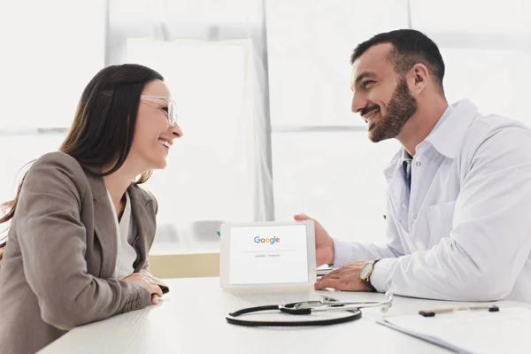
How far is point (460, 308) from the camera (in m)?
0.862
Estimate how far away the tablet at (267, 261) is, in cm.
135.4
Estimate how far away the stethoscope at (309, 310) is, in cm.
90.9
